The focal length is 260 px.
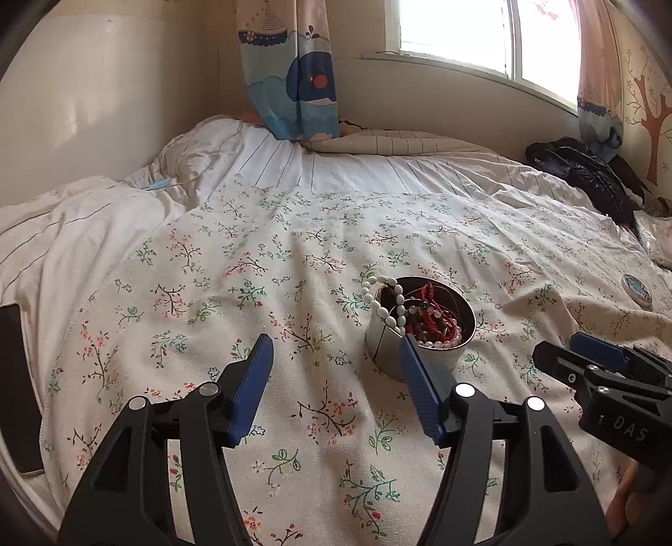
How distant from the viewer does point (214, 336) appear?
8.74 inches

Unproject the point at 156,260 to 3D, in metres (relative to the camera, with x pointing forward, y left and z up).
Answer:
(0.280, 0.231, 0.017)

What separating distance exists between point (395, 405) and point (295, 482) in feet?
0.332

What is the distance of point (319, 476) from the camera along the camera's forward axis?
0.138 meters

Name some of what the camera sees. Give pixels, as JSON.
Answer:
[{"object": "round silver tin", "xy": [393, 357]}, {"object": "white bead bracelet", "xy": [389, 305]}, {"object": "dark phone", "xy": [17, 378]}]

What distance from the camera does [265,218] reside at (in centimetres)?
45.4

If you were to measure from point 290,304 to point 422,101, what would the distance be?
3.415ft

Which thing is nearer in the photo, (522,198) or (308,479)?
(308,479)

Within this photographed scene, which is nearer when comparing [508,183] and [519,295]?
[519,295]

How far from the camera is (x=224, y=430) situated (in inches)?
2.43

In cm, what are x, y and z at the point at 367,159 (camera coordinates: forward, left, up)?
(77.4, -10.7, 36.7)

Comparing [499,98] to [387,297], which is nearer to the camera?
[387,297]

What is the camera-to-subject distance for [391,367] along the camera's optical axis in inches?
8.33

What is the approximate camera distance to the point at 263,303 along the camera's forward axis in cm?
27.0

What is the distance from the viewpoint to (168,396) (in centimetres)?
14.6

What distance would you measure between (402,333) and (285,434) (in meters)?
0.131

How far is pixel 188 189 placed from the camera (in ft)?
1.646

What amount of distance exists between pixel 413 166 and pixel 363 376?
0.700 meters
